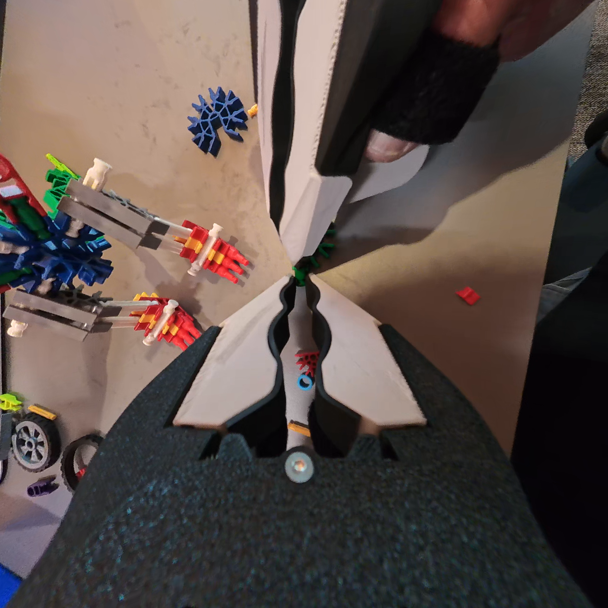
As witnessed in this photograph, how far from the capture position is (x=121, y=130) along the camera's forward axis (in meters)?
0.178

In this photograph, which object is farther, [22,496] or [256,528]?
[22,496]

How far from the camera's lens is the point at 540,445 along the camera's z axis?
0.138 m

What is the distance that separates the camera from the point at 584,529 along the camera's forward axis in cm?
12.4

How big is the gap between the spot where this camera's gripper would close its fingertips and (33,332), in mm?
226

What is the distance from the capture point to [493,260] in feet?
0.433

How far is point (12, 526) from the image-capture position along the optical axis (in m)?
0.219

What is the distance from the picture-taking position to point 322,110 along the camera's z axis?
0.228ft

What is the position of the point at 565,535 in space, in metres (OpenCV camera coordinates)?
(0.133, 0.118, 0.130)

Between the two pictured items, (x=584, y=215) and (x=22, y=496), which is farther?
(x=584, y=215)

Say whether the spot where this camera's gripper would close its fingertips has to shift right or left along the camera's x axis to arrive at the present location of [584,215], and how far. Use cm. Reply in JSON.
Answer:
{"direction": "right", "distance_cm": 52.7}

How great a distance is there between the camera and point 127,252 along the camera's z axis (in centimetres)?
18.1

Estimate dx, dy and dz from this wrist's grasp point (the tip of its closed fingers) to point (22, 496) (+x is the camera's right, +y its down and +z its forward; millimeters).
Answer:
(-238, 178, 64)

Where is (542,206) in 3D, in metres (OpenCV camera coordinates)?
(0.118, -0.048, 0.126)

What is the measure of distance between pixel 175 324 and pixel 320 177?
0.129 meters

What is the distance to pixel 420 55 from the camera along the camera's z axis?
6.0cm

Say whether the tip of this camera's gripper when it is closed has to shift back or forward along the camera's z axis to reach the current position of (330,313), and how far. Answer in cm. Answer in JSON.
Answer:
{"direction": "back", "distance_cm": 5.0}

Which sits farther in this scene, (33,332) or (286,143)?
(33,332)

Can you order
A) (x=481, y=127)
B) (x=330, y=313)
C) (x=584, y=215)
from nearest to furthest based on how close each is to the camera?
(x=330, y=313)
(x=481, y=127)
(x=584, y=215)

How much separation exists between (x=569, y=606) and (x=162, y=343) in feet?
0.650

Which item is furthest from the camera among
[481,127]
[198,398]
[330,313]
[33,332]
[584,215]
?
[584,215]

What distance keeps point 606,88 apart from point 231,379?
5.025ft

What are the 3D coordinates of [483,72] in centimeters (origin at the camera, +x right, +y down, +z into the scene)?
(4.5, -5.8, 6.4)

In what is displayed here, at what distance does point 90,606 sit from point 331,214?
11.0cm

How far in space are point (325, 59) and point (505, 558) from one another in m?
0.107

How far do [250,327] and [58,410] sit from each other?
8.60 inches

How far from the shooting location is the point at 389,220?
14.2 centimetres
